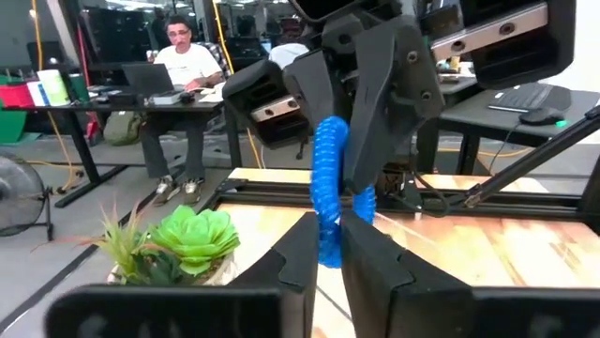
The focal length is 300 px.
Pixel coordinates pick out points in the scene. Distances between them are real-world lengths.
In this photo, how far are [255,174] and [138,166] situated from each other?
2790 millimetres

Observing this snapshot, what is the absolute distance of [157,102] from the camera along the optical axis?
1.84 metres

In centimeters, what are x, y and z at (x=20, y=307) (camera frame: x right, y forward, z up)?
(-144.3, 153.9, -69.0)

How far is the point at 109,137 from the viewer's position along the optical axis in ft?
11.53

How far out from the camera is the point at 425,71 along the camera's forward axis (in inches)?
6.14

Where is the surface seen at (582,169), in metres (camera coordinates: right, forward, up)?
(2.165, 2.322, 0.022)

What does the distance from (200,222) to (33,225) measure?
2594 mm

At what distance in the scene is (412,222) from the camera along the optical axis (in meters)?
0.58

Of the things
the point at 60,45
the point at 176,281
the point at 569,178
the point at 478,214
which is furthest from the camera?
the point at 60,45

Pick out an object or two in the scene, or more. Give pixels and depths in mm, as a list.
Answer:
- coil (329, 188): 115 mm
- green potted plant (178, 241): 304 mm
- person (187, 61): 2740 mm

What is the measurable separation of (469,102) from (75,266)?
223.2 cm

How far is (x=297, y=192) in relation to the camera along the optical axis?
67.8 cm

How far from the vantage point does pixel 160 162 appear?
8.826 feet

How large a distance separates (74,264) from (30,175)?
71.8cm

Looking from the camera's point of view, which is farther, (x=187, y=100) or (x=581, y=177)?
(x=581, y=177)

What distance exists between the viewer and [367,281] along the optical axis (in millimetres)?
74

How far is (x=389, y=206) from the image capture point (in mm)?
603

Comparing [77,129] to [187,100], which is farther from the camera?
[77,129]
